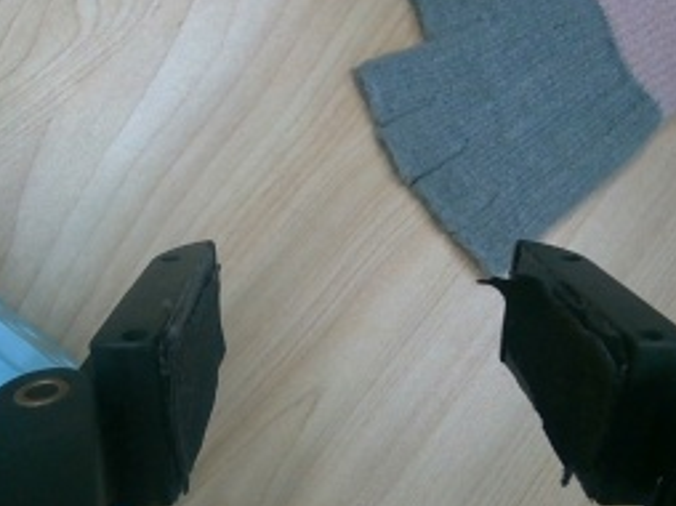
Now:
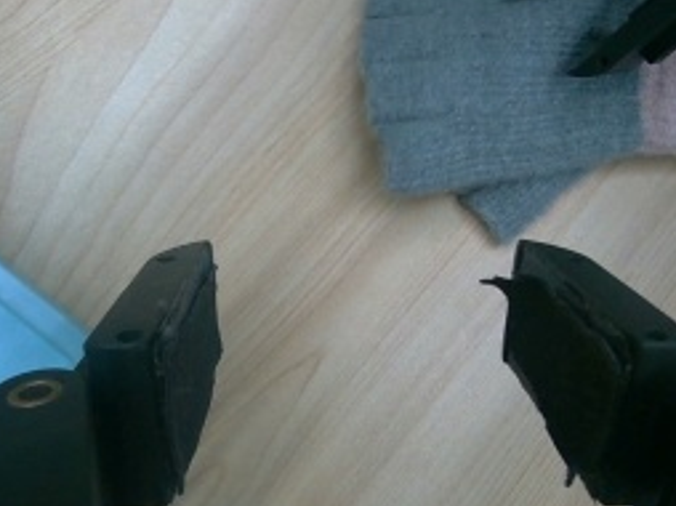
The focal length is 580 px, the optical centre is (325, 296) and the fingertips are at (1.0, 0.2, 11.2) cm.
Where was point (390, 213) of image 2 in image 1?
[383, 252]
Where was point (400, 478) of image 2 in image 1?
out of view
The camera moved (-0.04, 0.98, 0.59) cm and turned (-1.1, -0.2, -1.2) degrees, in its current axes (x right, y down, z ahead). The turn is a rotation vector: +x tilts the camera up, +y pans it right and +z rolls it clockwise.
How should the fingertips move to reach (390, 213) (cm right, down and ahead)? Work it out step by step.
Same point in image 1: (383, 252)
Lens distortion: small
With the camera's turn undone = (383, 252) rotated by (1.1, 0.2, 1.2) degrees = (386, 242)
Shift in y = 242 - 213 = 29 px
Pixels from centre = 242 - 296 = -54 px
Depth = (focal length × move down - pixels from centre × move ahead) / shift = (580 × 0.98 - (-54) × 0.59) / 29 = (568.4 - (-31.86)) / 29 = 600.26 / 29 = 20.7 cm
Right of the camera = (x - centre x) × depth / focal length = (390 - 325) × 20.7 / 580 = 2.3 cm
Down from the camera = (y - centre y) × depth / focal length = (213 - 296) × 20.7 / 580 = -3.0 cm
From the fingertips = (right, down, depth) - fingertips = (2.3, -3.0, 20.7) - (1.0, 0.2, 11.2) = (1.3, -3.2, 9.5) cm
Between the fingers? no
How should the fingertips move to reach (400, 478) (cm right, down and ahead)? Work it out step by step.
Same point in image 1: out of view, so can't triangulate
Estimated depth ≈ 20.0 cm
Right of the camera = (x - centre x) × depth / focal length = (400 - 325) × 20.0 / 580 = 2.6 cm
Down from the camera = (y - centre y) × depth / focal length = (478 - 296) × 20.0 / 580 = 6.3 cm
From the fingertips = (right, down, depth) - fingertips = (2.6, 6.3, 20.0) - (1.0, 0.2, 11.2) = (1.6, 6.1, 8.8) cm
Between the fingers? no
